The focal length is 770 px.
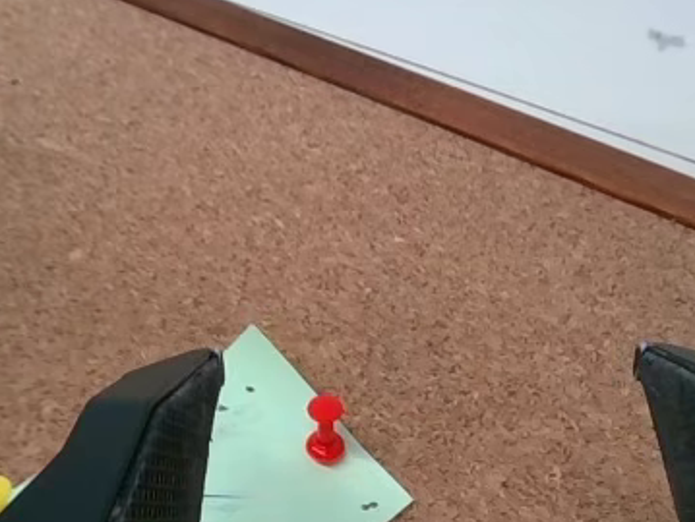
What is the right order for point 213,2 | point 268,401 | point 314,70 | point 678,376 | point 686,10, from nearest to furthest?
1. point 678,376
2. point 268,401
3. point 314,70
4. point 213,2
5. point 686,10

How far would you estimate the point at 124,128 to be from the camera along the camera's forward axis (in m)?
0.222

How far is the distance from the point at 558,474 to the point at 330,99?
13.3 centimetres

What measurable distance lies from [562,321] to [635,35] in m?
0.158

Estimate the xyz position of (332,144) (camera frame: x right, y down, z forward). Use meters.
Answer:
(-0.004, -0.033, 0.219)

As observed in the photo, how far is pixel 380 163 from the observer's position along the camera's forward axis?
0.214 m

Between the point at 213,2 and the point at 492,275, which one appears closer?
the point at 492,275

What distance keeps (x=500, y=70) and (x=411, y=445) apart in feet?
0.521

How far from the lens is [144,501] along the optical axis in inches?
2.77

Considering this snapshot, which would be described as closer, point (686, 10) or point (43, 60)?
point (43, 60)

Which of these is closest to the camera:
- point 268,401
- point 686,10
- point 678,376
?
point 678,376

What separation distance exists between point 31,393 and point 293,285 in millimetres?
62

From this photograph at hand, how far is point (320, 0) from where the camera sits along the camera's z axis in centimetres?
29.5

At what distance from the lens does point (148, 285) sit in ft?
0.593

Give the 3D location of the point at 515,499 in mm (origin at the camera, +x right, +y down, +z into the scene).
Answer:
(33, 47, 145)

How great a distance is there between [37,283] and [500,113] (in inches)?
5.39

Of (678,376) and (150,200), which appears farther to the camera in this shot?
(150,200)

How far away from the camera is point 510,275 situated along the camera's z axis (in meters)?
0.186

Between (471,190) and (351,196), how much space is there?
0.107ft

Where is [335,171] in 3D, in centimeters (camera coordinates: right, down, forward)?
(-0.3, -2.4, 21.1)

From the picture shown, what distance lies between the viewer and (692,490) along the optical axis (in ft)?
0.294

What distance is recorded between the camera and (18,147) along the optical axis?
0.703ft

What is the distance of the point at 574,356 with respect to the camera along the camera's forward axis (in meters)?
0.170
